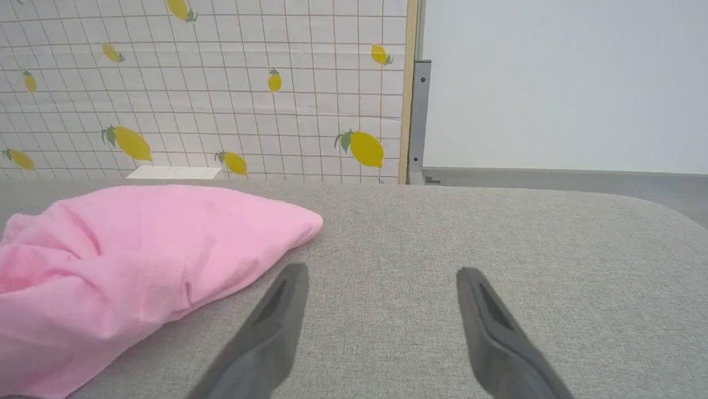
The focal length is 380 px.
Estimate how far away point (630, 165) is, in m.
1.120
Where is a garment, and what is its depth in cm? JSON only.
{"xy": [102, 267], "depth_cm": 20.3}
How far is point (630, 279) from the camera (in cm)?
30.8
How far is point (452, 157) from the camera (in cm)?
112.9
